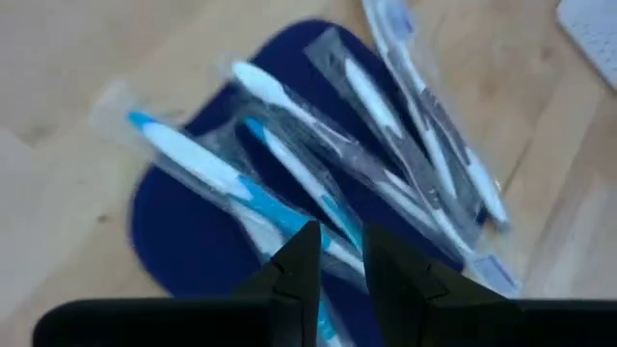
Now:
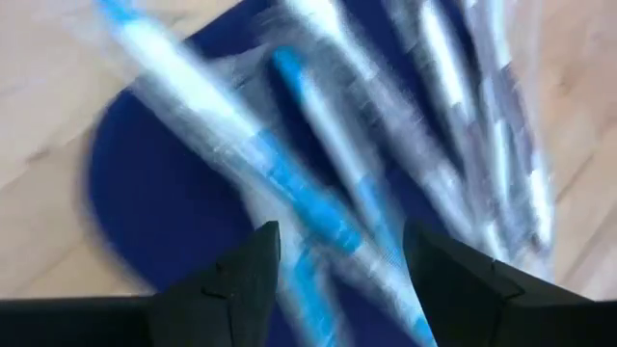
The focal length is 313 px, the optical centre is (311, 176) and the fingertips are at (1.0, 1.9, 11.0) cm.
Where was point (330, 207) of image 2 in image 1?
[300, 217]
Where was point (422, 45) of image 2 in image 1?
[352, 89]
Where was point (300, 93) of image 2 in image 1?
[266, 142]
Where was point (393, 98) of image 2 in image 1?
[334, 133]
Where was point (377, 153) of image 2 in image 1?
[332, 173]
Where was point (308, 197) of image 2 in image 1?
[283, 212]
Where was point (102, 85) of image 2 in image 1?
[129, 162]
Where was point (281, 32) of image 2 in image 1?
[243, 106]
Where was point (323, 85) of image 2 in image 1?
[280, 134]
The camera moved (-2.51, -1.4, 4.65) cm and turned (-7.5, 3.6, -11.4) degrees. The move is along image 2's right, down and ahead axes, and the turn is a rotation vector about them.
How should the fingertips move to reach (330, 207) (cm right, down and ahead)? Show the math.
Same point in image 1: (300, 217)
Lens distortion: small
With the camera's turn undone = (300, 217) rotated by (7.5, -3.6, 11.4) degrees = (277, 171)
Shift in x = 277 - 330 = -53 px
Pixels from centre = 277 - 311 = -34 px
Depth = (focal length × move right - pixels from centre × move ahead) / shift = (313 × (-2.51) - (-34) × 4.65) / (-53) = (-785.63 - (-158.1)) / (-53) = -627.53 / (-53) = 11.8 cm
Right of the camera = (x - centre x) × depth / focal length = (330 - 311) × 11.8 / 313 = 0.7 cm
Down from the camera = (y - centre y) × depth / focal length = (207 - 176) × 11.8 / 313 = 1.2 cm
From the fingertips = (right, down, depth) - fingertips = (0.7, 1.2, 11.8) - (1.0, 1.9, 11.0) = (-0.3, -0.7, 0.8) cm
Between the fingers? maybe
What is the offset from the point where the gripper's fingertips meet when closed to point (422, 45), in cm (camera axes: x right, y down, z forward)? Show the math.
Same point in image 1: (352, 89)
Lens distortion: small
With the camera's turn undone = (352, 89) rotated by (7.5, -3.6, 11.4) degrees = (355, 53)
Shift in x = 355 - 422 = -67 px
Pixels from centre = 355 - 311 = 44 px
Depth = (focal length × move right - pixels from centre × move ahead) / shift = (313 × (-2.51) - 44 × 4.65) / (-67) = (-785.63 - 204.6) / (-67) = -990.23 / (-67) = 14.8 cm
Right of the camera = (x - centre x) × depth / focal length = (422 - 311) × 14.8 / 313 = 5.2 cm
Down from the camera = (y - centre y) × depth / focal length = (45 - 176) × 14.8 / 313 = -6.2 cm
From the fingertips = (right, down, depth) - fingertips = (5.2, -6.2, 14.8) - (1.0, 1.9, 11.0) = (4.2, -8.1, 3.8) cm
Between the fingers? no
